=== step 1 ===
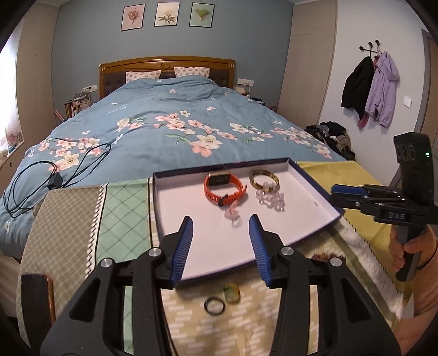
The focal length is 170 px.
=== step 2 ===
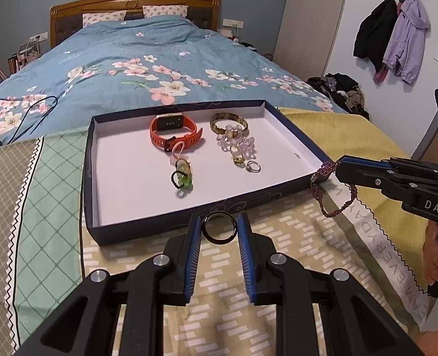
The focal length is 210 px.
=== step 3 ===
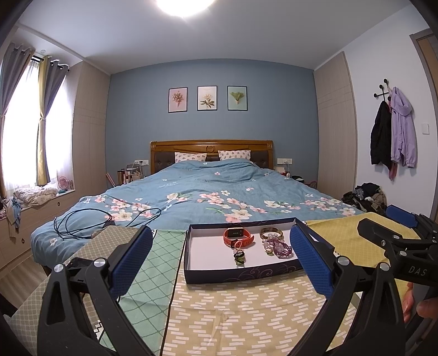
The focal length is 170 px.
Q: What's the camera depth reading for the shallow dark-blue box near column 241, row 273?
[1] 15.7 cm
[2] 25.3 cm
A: [2] 25.3 cm
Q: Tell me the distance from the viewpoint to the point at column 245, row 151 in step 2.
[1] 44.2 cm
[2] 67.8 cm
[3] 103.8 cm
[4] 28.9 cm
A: [4] 28.9 cm
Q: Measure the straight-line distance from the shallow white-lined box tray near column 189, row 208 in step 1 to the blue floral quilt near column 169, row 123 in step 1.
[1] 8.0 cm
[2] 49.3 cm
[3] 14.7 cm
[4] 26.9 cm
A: [2] 49.3 cm
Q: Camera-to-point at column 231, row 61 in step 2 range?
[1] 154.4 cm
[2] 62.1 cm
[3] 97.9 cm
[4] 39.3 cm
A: [3] 97.9 cm
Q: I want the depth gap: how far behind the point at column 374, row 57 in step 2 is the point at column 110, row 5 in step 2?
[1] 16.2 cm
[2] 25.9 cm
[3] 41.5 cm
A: [2] 25.9 cm
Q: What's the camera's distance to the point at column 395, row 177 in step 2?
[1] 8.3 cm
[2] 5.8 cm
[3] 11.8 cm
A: [3] 11.8 cm
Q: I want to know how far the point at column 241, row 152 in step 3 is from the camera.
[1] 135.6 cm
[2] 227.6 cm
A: [2] 227.6 cm
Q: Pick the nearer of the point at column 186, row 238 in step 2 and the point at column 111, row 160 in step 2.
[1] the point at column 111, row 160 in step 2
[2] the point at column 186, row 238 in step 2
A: [2] the point at column 186, row 238 in step 2
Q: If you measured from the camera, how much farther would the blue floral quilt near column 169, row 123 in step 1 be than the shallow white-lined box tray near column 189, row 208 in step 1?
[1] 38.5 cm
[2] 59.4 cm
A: [1] 38.5 cm
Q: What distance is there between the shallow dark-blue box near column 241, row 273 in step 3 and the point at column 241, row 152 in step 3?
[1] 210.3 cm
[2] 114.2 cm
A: [1] 210.3 cm
